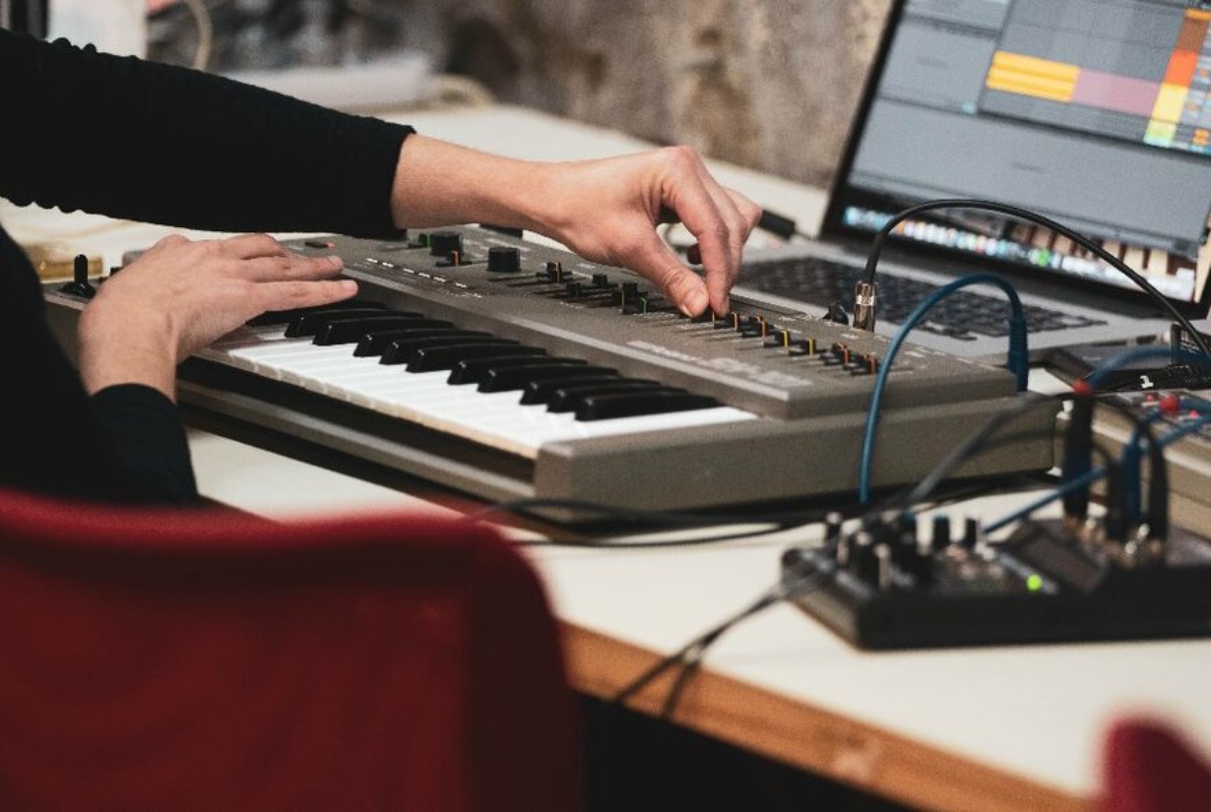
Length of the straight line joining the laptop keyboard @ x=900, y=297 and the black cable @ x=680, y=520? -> That's roughly 0.58 m.
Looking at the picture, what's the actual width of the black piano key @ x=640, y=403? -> 0.01 m, roughly.
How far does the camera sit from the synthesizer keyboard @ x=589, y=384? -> Maybe 1.30 m.
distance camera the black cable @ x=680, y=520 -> Around 1.23 m.
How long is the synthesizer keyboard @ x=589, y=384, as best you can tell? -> It's about 0.50 m long.
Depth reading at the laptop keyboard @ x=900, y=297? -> 1.77 m.
